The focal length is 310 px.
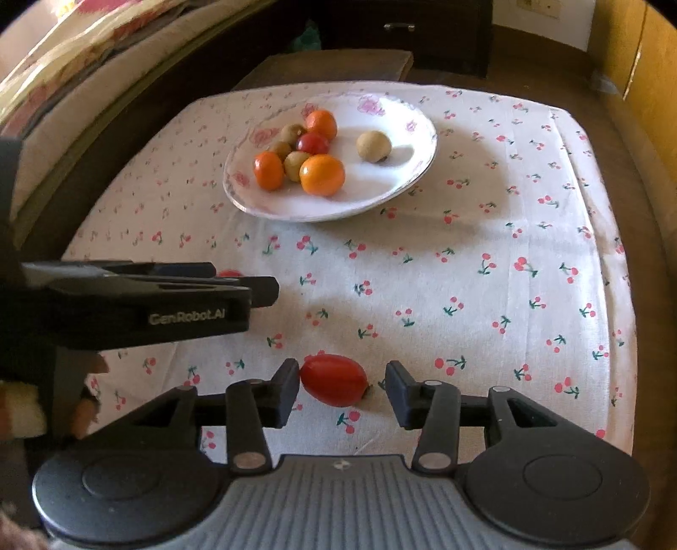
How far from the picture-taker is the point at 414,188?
9.67 inches

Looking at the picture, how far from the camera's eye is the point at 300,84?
37.1cm

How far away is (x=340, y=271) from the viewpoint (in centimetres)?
22.1

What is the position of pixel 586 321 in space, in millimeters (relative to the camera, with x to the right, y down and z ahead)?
(168, 19, 168)

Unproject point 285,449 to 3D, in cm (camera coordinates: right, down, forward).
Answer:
(-3.3, 9.4, 17.2)

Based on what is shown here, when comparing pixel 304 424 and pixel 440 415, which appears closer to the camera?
pixel 440 415

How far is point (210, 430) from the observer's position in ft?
0.601

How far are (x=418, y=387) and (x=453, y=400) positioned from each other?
0.019 metres

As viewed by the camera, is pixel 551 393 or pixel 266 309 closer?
pixel 551 393

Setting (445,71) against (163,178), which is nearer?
(163,178)

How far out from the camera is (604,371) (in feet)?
0.490

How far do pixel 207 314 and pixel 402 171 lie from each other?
0.194 meters

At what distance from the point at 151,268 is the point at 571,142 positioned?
0.404m

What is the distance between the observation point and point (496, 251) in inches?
8.13

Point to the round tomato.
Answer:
[229, 273]

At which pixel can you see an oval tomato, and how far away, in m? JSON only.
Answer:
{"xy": [334, 379], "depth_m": 0.133}

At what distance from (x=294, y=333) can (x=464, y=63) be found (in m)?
0.995

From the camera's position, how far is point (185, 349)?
8.41 inches

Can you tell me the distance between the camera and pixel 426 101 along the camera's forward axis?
304 mm
